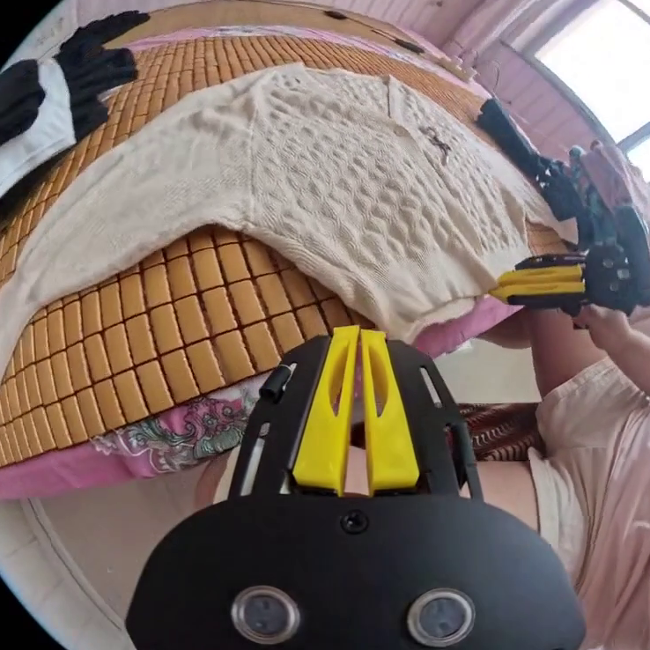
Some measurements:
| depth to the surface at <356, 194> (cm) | 28.1 |
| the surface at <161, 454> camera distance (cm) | 18.2 |
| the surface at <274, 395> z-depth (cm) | 8.5 |
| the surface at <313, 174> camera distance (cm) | 27.2 |
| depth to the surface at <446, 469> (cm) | 5.6 |
